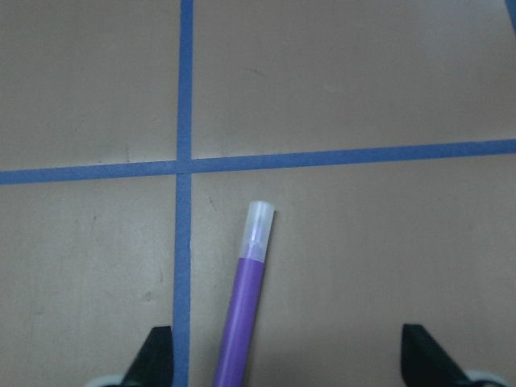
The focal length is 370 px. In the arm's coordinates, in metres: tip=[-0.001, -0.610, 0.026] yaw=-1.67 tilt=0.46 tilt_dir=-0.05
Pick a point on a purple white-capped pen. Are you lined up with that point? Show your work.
Purple white-capped pen: at (246, 285)
Spot straight below the gripper: (286, 329)
Gap right in the image ≈ -0.020 m
Gap up in the image ≈ 0.021 m
Image right, in the arm's axes = (cos(yaw), sin(yaw)) = (cos(-1.67), sin(-1.67)) = (-0.099, -0.995)
Image up, in the arm's axes = (-sin(yaw), cos(yaw)) = (0.995, -0.099)
Move = gap right × image right + gap up × image up = -0.020 × (-0.099, -0.995) + 0.021 × (0.995, -0.099) = (0.023, 0.018) m
Target = tip + move = (-0.001, -0.610) + (0.023, 0.018) = (0.022, -0.592) m
Distance to move = √(0.023² + 0.018²) = 0.029 m
Lined up (within 0.02 m)? 0.029 ≥ 0.02, so no
